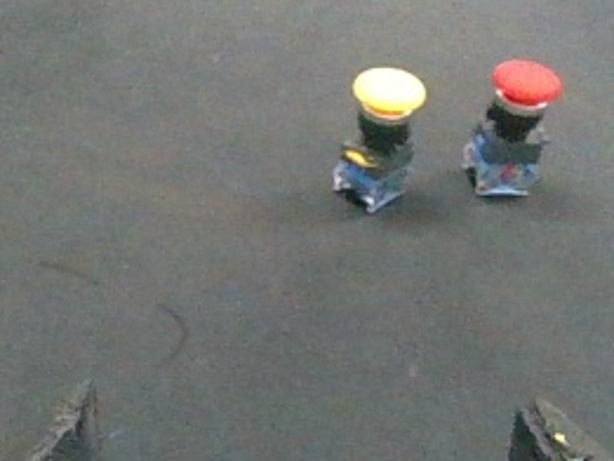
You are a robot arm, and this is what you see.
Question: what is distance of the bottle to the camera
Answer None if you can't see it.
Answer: None

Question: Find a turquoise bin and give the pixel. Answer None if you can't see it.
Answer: None

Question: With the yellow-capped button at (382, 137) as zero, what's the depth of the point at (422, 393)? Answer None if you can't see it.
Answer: -7.4 centimetres

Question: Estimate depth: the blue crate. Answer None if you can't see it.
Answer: None

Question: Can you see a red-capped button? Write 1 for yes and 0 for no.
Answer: 1

